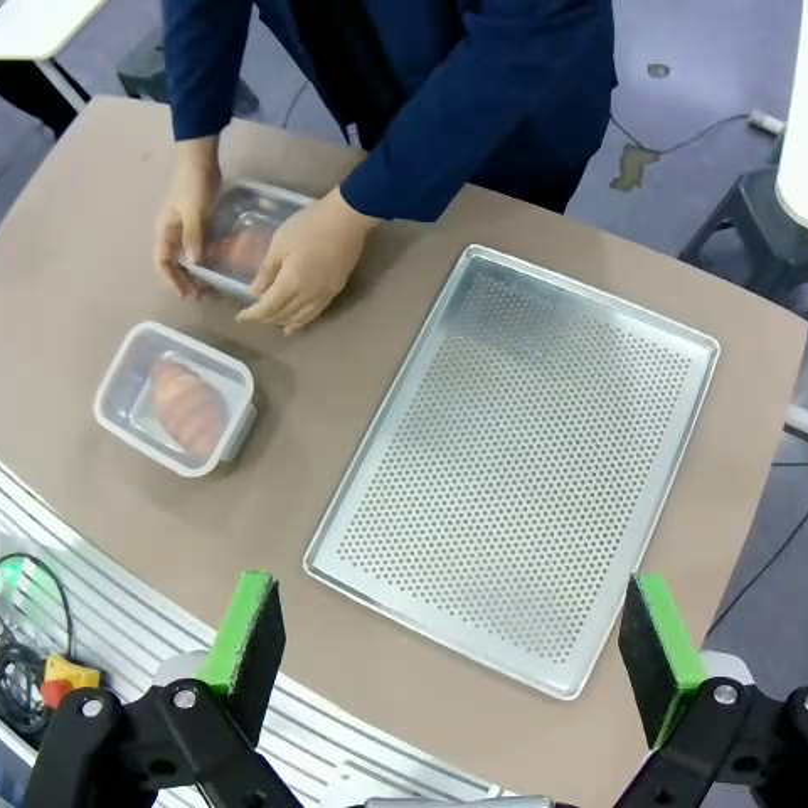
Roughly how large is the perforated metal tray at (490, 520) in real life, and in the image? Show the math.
Actual size ≈ 40.6 cm
Edges: (436, 639), (602, 293)
Apparent size = √((602 - 436)² + (639 - 293)²) = 384 px
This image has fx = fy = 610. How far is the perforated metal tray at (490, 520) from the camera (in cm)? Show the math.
Distance from the camera = focal length · actual size / apparent size = 610 · 40.6 / 384 = 64.5 cm
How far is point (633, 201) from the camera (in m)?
1.68
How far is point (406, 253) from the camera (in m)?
0.70
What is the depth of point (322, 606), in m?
0.60
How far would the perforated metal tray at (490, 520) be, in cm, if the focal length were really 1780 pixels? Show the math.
Distance from the camera = focal length · actual size / apparent size = 1780 · 40.6 / 384 = 188.2 cm
